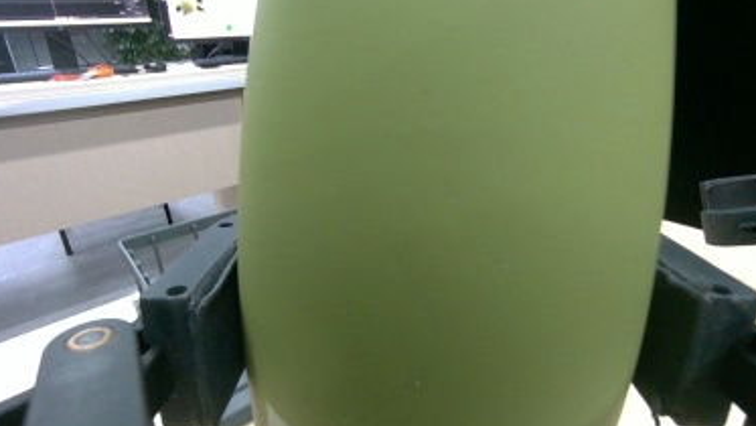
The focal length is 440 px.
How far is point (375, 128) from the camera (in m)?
0.05
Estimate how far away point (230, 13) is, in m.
1.75
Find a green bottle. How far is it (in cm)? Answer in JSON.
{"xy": [461, 82], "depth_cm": 4.9}
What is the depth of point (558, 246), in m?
0.05
